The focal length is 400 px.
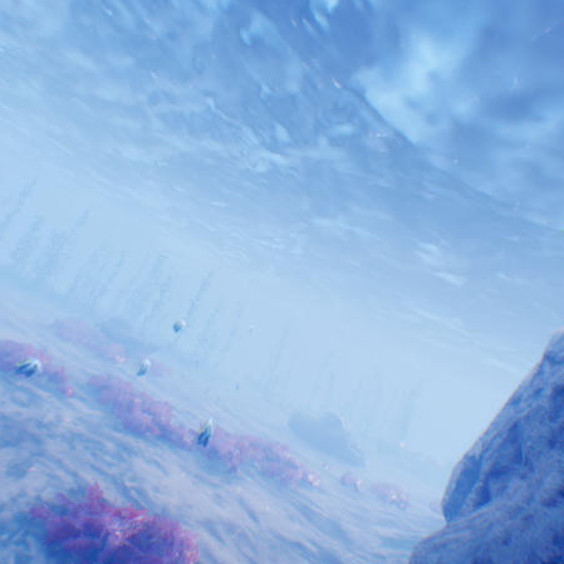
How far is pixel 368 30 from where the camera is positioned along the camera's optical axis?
10.9 meters

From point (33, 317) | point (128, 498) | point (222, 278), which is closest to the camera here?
point (128, 498)

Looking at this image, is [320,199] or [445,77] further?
[320,199]

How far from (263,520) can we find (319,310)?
1967 inches

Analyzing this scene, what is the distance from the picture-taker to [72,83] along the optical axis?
22.1 meters

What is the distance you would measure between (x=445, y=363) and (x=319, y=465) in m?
39.9

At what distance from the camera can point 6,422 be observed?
8.35m

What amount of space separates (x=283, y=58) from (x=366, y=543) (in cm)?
1495

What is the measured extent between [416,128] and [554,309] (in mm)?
15934

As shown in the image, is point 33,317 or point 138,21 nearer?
point 138,21

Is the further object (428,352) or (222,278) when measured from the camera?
(222,278)

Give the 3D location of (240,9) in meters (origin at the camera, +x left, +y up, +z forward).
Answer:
(1.32, 8.63, 11.93)

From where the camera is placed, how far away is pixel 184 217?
41.9 m

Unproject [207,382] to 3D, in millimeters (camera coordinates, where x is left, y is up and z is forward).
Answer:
(5538, -7244, 30056)

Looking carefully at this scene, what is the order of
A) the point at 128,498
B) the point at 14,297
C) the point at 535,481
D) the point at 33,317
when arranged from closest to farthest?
the point at 535,481, the point at 128,498, the point at 33,317, the point at 14,297

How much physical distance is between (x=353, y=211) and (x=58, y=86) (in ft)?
64.6

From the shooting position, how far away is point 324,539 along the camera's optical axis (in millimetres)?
10942

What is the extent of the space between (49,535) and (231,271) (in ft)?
184

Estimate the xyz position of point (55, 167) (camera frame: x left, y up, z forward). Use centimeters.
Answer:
(2750, 1398, 4628)

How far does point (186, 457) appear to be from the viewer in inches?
461

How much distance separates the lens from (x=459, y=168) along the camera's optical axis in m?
15.2

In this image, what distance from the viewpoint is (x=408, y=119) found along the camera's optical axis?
1370cm

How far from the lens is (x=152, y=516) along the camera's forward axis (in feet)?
23.3
